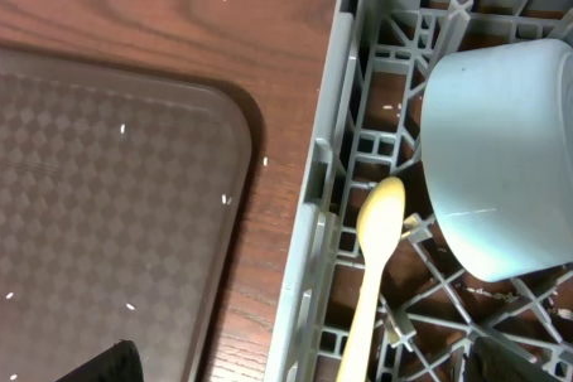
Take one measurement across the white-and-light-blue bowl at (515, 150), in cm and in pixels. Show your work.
Physical span ~ 10.0 cm
Edges: (497, 47), (537, 270)
Apparent span = sqrt((537 - 497)**2 + (270 - 47)**2) = 227 px
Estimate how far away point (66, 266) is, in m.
0.32
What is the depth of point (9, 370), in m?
0.32
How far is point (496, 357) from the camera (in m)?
0.08
